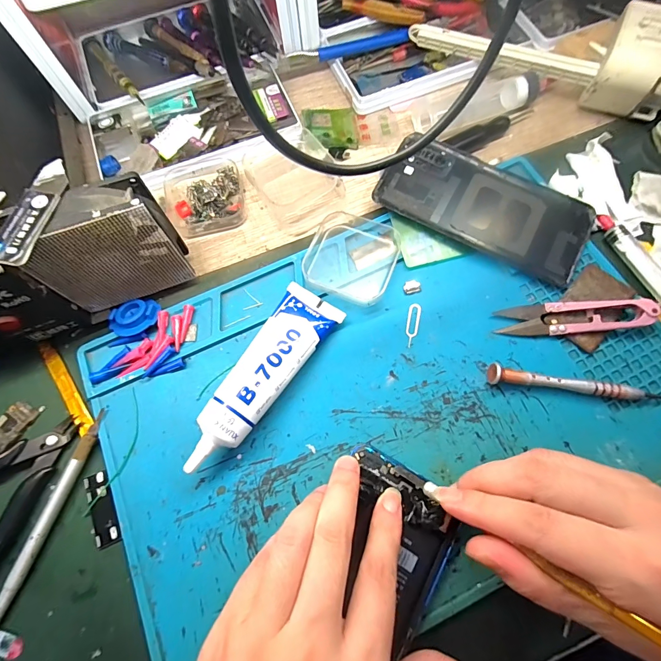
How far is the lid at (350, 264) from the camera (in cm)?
26.9
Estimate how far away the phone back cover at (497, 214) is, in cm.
27.8
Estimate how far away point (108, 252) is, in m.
0.222
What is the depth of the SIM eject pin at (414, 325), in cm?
25.7
